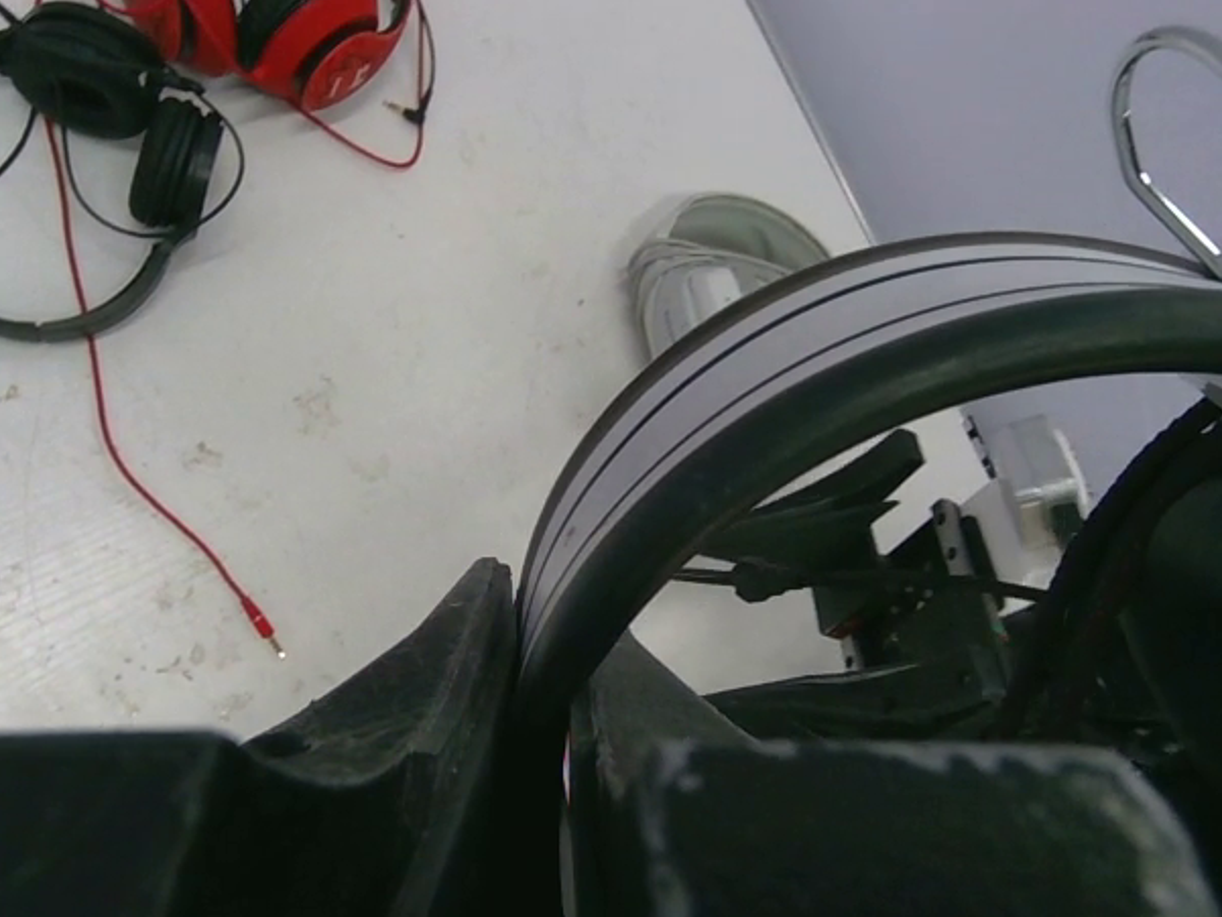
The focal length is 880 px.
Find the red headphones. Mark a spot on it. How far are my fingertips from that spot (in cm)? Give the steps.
Where the fingertips would meet: at (540, 578), depth ~ 14.9 cm
Red headphones: at (303, 41), depth ~ 47.5 cm
Forward = object depth - fingertip depth = 47.5 - 14.9 = 32.6 cm
Right of the fingertips ~ -14.0 cm
Down from the fingertips ~ -25.4 cm
Distance = sqrt(forward**2 + right**2 + down**2) = sqrt(32.6**2 + (-14.0)**2 + (-25.4)**2) = 43.6 cm
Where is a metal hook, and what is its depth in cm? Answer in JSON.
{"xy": [1194, 41], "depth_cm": 58.8}
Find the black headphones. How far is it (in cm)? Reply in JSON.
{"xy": [76, 59], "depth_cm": 42.2}
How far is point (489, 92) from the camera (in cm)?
61.3
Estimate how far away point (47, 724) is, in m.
0.420
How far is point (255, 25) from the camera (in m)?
0.469
